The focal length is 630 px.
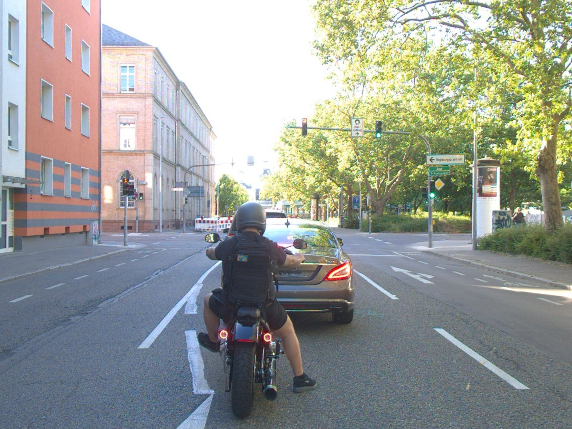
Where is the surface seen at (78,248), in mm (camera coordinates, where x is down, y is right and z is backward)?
(1340, -8510, -25589)

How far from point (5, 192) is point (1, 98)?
3.21 m

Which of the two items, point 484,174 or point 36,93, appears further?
point 484,174

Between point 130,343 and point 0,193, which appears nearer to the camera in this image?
point 130,343

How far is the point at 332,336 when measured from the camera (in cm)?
788

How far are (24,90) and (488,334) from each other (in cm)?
1865

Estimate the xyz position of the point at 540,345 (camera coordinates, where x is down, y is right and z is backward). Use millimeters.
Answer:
(1539, 3127, -7714)

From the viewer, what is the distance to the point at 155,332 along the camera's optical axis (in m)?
8.23

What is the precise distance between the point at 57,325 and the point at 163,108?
45613 millimetres

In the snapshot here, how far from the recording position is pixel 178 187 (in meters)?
60.5

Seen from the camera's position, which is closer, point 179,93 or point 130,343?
point 130,343

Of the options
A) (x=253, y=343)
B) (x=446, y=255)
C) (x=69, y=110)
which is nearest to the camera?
(x=253, y=343)

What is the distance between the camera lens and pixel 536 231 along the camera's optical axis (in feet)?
70.2

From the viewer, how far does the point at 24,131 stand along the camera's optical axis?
21601 mm

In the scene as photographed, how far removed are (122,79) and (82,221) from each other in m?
22.8

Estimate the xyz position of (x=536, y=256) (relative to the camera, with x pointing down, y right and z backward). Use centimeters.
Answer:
(134, 837, -2098)

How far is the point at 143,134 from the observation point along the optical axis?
48057mm

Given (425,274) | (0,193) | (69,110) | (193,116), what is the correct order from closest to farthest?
1. (425,274)
2. (0,193)
3. (69,110)
4. (193,116)

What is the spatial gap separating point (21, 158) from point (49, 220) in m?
3.31

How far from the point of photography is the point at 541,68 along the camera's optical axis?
1821 cm

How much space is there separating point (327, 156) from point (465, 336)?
62.2 m

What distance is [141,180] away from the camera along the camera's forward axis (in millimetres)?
48022

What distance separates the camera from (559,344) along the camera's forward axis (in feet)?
25.2
